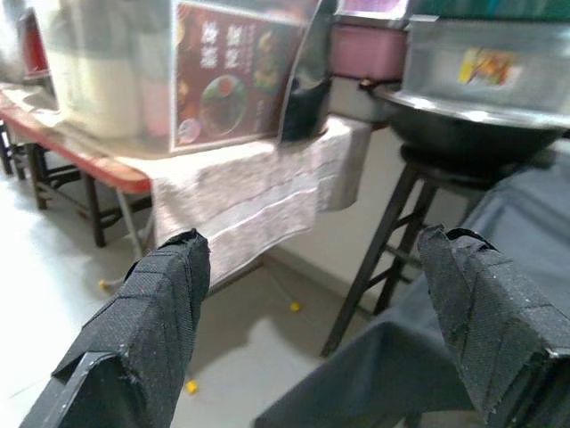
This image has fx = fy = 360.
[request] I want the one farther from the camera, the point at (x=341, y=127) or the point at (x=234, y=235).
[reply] point at (x=341, y=127)
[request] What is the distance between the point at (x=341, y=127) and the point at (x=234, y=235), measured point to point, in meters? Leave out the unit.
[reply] 0.374
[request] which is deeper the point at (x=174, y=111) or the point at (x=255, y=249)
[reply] point at (x=255, y=249)
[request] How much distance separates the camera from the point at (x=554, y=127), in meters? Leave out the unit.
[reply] 0.573
